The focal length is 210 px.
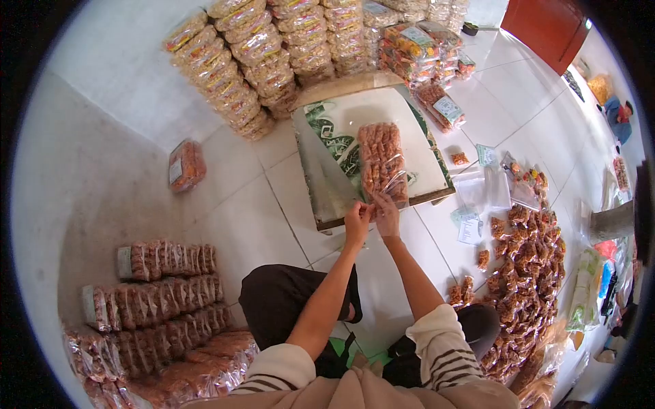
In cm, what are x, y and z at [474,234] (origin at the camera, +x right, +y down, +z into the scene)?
(51.5, 8.0, 61.9)

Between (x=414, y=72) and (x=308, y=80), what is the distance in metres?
0.406

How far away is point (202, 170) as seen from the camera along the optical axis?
0.818 metres

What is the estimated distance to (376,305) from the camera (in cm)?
62.1

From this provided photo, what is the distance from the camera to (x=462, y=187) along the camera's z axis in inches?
25.56

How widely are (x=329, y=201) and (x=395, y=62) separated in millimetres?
606

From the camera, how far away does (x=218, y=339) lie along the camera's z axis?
50.3cm

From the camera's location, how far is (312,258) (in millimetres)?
690

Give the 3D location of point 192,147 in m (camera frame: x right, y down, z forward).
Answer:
(-0.655, -0.307, 0.799)

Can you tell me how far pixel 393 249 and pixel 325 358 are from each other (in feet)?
0.998

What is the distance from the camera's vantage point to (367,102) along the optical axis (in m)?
0.566

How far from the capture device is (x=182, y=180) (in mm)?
764

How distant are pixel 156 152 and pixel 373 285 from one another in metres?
1.092

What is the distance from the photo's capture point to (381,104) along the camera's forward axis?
56.3 cm

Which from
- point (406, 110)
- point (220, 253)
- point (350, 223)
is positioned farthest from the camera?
point (220, 253)

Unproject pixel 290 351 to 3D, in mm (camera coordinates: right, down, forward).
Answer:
(-54, 185, 230)

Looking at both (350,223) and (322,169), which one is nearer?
(350,223)

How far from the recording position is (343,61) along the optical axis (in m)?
0.682

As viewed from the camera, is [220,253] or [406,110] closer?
[406,110]

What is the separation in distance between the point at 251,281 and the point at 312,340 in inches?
5.85

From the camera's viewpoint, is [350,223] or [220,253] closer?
[350,223]

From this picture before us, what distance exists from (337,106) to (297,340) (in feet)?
1.998

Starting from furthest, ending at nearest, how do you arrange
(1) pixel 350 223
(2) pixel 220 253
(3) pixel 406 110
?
(2) pixel 220 253 > (3) pixel 406 110 > (1) pixel 350 223
